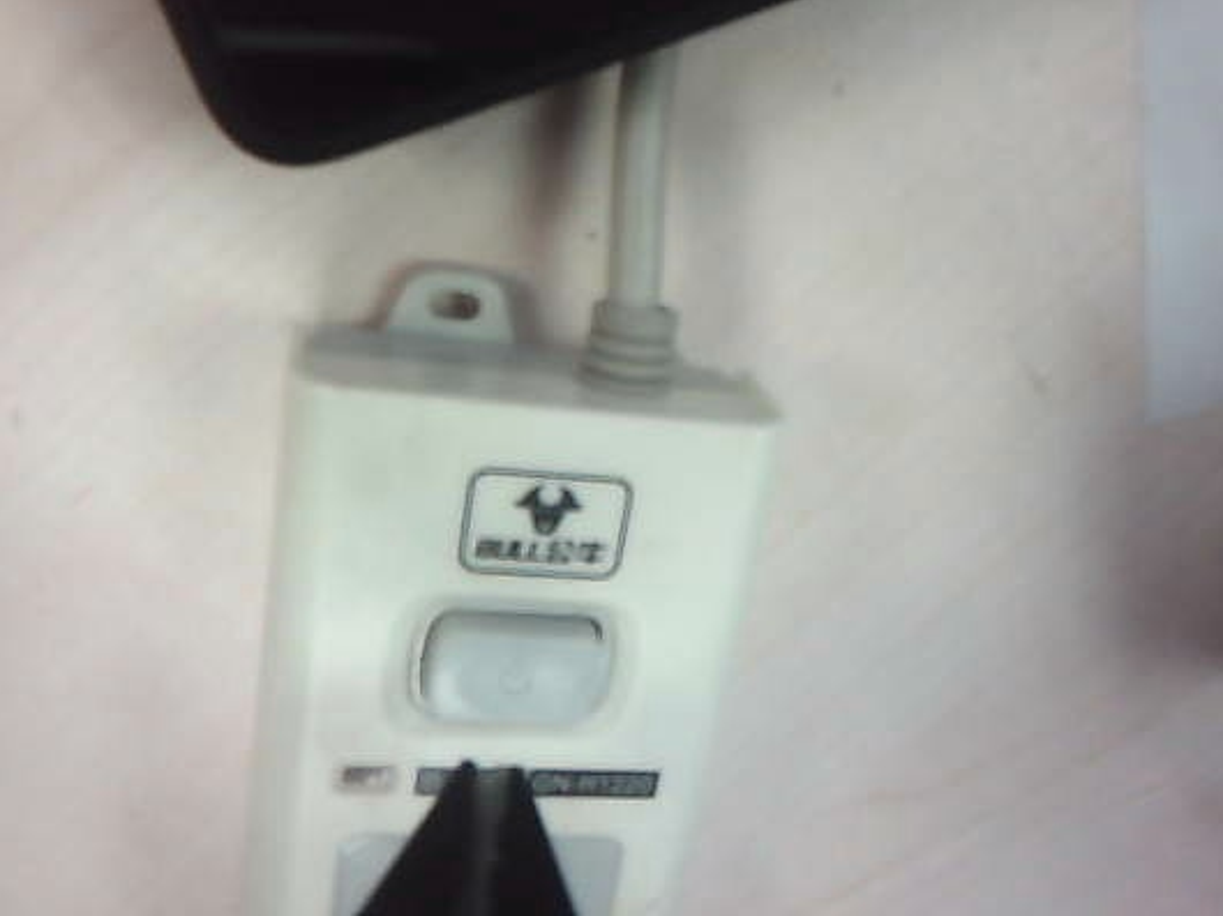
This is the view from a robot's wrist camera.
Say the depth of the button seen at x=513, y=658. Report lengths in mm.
Looks like 121 mm.
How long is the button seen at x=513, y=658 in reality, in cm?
It's about 2.3 cm long.
